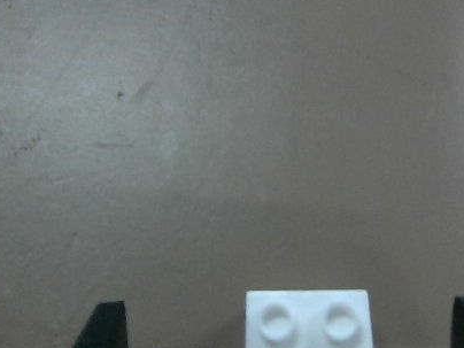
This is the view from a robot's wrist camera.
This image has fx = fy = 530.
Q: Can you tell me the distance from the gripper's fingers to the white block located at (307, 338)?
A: 0.028 meters, roughly.
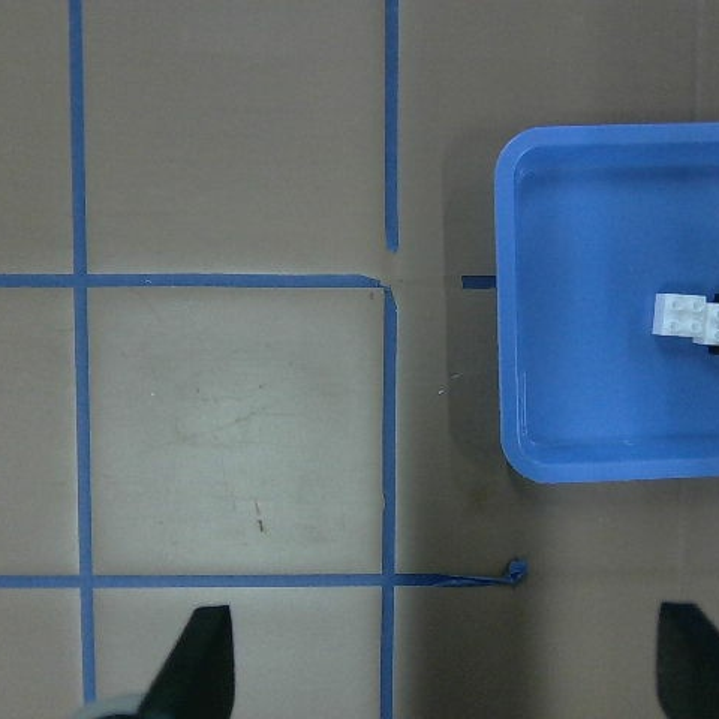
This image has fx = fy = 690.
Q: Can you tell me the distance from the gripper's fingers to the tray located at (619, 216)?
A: 0.449 meters, roughly.
